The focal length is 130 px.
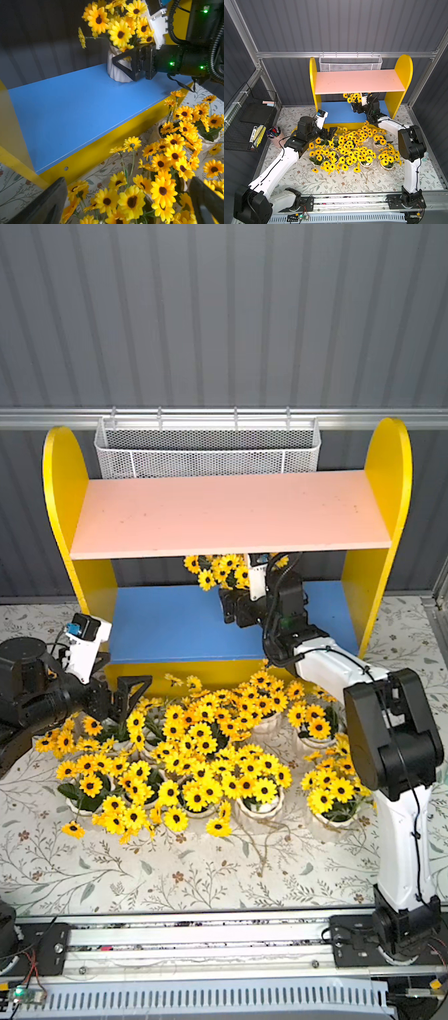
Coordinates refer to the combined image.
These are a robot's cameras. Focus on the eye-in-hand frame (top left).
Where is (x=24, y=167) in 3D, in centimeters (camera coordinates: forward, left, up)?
(18.0, 11.3, -6.8)

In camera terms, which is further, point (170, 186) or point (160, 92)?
point (160, 92)

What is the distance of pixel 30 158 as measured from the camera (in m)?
0.214

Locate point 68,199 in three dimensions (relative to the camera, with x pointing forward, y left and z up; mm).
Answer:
(200, 65, -123)

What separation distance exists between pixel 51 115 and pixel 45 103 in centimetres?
3.6

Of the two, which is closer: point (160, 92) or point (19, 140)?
point (19, 140)

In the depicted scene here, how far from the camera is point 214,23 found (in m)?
0.182

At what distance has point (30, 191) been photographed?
0.313 meters

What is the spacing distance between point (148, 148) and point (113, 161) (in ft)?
0.461

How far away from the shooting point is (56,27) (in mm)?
401

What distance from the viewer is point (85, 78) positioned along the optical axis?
34.8 centimetres

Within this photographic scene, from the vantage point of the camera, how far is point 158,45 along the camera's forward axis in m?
0.259

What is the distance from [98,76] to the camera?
357mm

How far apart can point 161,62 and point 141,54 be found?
4.8cm

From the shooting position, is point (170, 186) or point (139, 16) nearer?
point (170, 186)

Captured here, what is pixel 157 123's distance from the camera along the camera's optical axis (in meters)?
0.448

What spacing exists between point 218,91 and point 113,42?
25.83 inches

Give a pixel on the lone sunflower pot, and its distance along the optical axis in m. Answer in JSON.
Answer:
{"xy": [117, 74], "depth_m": 0.342}
